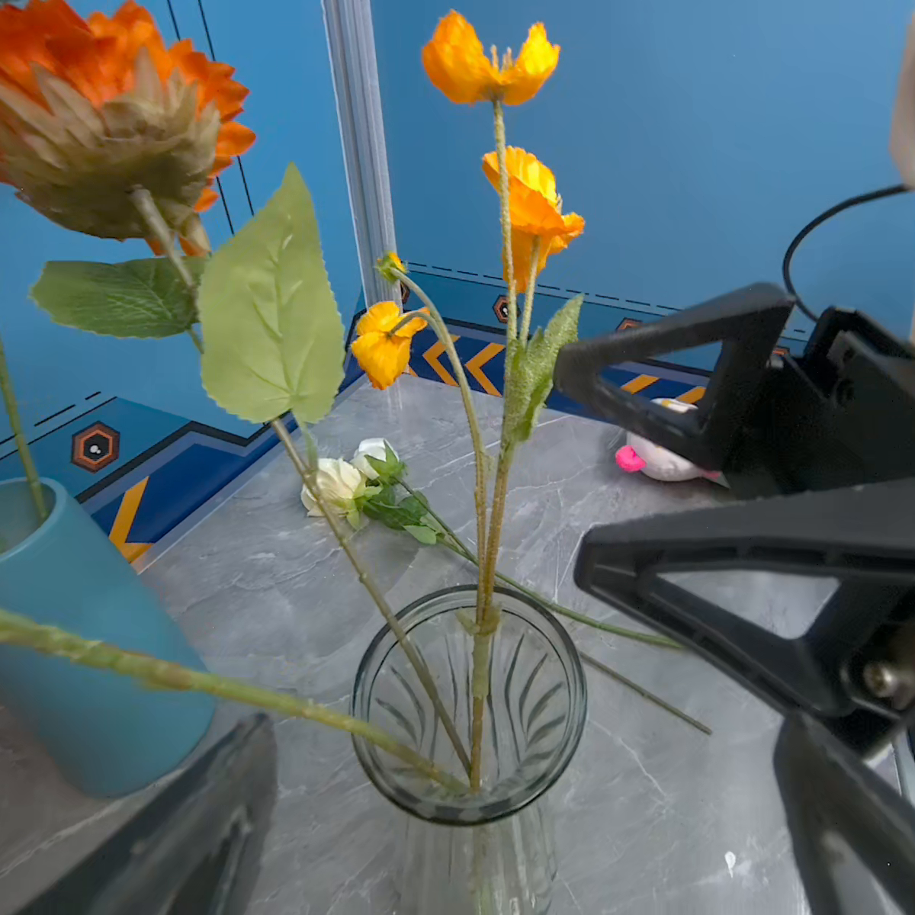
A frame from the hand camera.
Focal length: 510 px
Input: If the big leaf near [268, 306] and the blue cylindrical vase near [116, 732] were slid sideways until both sat on one line of sight from the camera, which would block the view of the other, the big leaf near [268, 306] or the blue cylindrical vase near [116, 732]?
Output: the big leaf
Input: If the photo were flipped upside down, which of the big leaf near [268, 306] or the blue cylindrical vase near [116, 732] would end up nearer the bottom edge?
Output: the big leaf
Input: For someone standing opposite the camera and facing it, is the big leaf near [268, 306] to their left or right of the blue cylindrical vase near [116, 732]?
Output: left
Input: To wedge a folded napkin into the gap between the blue cylindrical vase near [116, 732] and the big leaf near [268, 306], which side of the big leaf near [268, 306] should it go against, from the camera's view: left or right?
Output: left
Input: If a gradient fades the image to black at its top edge, which of the blue cylindrical vase near [116, 732] or the big leaf near [268, 306] would be dimmed more?
Output: the big leaf
